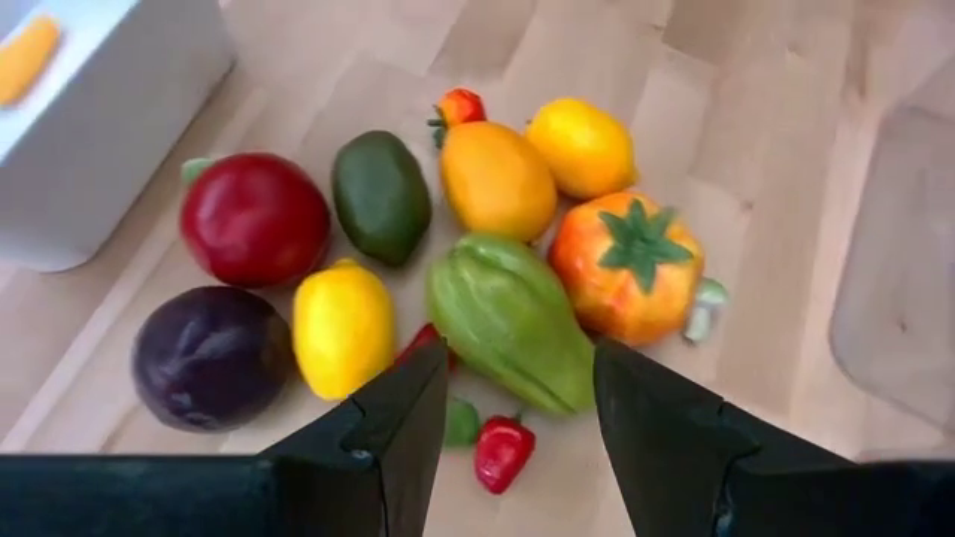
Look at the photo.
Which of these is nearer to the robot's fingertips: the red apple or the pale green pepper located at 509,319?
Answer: the pale green pepper
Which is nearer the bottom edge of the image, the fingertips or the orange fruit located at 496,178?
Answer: the fingertips
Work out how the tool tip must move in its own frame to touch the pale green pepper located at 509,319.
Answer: 0.2 cm right, 3.5 cm down, 9.4 cm forward
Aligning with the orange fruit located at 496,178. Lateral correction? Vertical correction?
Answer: 0.3 cm left, 1.7 cm up
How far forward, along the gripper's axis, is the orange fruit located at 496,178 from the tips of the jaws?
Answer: 15.3 cm
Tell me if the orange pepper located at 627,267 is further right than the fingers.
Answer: yes
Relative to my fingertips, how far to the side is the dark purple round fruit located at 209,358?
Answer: 12.9 cm left
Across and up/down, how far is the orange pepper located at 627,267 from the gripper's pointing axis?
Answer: 5.9 cm right, 2.1 cm down
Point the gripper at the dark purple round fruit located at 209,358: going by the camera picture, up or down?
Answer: down
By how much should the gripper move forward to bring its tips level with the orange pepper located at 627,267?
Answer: 12.2 cm
